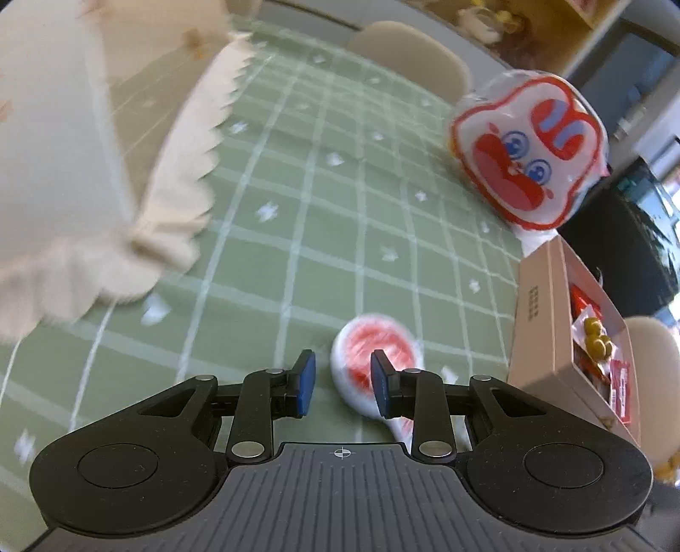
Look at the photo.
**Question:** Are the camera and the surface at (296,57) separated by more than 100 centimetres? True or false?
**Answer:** False.

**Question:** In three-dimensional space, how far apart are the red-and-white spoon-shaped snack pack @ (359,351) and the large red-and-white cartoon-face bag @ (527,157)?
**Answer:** Around 34.2 centimetres.

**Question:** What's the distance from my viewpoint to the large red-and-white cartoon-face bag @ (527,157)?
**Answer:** Around 33.2 centimetres.

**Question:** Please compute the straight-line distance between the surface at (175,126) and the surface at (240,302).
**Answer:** Around 17.3 centimetres.

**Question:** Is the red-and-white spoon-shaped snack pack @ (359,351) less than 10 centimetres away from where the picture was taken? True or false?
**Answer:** False.

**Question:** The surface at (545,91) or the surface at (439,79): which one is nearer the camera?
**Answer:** The surface at (545,91).

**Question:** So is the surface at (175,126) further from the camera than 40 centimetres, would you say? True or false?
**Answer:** False.

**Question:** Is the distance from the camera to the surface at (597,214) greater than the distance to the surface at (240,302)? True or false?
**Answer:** True.

